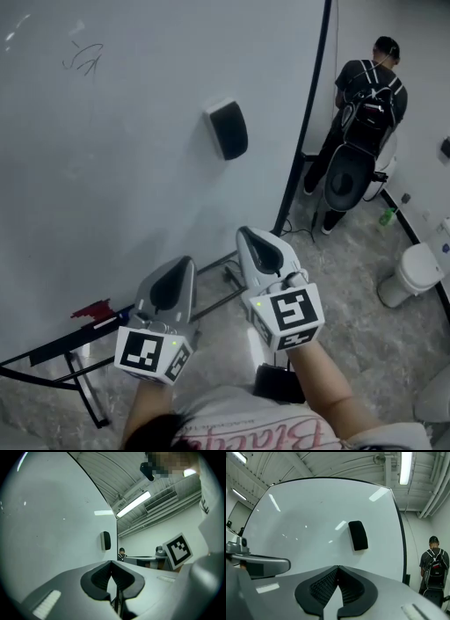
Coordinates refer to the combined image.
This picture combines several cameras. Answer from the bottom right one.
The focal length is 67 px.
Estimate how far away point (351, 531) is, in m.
0.25
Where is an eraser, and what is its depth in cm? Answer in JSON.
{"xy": [358, 536], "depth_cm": 24.4}
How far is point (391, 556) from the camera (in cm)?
22.9
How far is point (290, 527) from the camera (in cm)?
26.5
